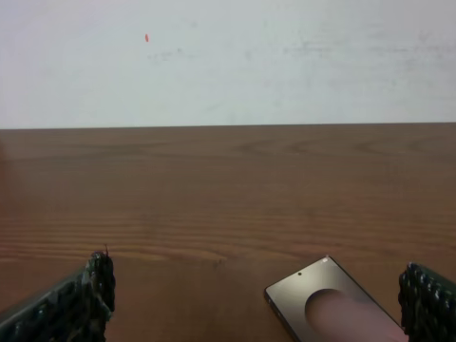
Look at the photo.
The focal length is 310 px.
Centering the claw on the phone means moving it 55 mm to the right and 148 mm down.
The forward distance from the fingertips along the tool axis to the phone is 110 mm.
